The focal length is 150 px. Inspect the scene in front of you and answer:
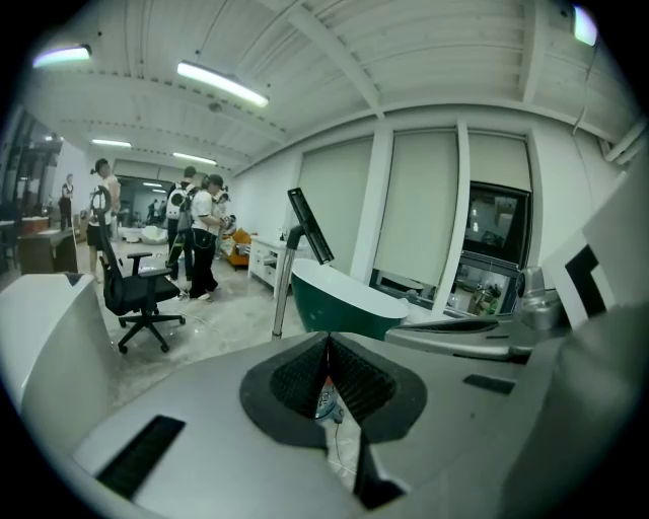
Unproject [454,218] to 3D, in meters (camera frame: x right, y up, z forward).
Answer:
(1.323, 0.397, 1.290)

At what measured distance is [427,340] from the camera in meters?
0.086

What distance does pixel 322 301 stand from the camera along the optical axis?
4.156ft

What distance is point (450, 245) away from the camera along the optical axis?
120.3 cm

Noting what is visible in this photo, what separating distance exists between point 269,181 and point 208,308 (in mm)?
2902

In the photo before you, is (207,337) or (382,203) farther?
(382,203)

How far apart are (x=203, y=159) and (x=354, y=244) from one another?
442.2cm

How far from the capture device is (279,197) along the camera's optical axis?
2.892 meters

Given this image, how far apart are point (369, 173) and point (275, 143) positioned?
2.506m

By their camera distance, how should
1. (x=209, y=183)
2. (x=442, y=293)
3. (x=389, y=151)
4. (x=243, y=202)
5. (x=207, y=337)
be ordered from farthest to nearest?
(x=243, y=202) > (x=389, y=151) > (x=209, y=183) > (x=442, y=293) > (x=207, y=337)

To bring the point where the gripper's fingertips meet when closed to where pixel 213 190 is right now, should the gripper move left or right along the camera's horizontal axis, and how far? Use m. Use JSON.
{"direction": "left", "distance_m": 1.334}

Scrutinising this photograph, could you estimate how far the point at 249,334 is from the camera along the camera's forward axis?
1.259m

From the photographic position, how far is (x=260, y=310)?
5.543 feet

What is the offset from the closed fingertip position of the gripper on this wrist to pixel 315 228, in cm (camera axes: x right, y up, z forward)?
(-4.1, 14.1, 36.0)

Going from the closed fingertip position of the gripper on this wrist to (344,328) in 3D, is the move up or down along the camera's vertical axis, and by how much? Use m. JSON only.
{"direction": "down", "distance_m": 0.563}

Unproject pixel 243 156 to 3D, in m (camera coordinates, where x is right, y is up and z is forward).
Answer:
(-2.307, 2.803, 3.531)

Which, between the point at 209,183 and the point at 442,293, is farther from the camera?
the point at 209,183

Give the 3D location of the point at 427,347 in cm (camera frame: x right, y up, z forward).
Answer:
(6.7, -6.0, 8.2)

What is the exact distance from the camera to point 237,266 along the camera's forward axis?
303.2 cm

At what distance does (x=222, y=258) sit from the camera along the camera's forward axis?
3326 millimetres

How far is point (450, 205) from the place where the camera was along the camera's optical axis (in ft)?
4.295

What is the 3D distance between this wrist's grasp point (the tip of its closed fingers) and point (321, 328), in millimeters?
1374

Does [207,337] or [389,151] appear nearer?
[207,337]

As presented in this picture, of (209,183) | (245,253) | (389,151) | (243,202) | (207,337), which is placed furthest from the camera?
(243,202)

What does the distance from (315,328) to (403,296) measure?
116.1cm

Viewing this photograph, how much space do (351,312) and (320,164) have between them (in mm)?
2438

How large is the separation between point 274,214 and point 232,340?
2.465 meters
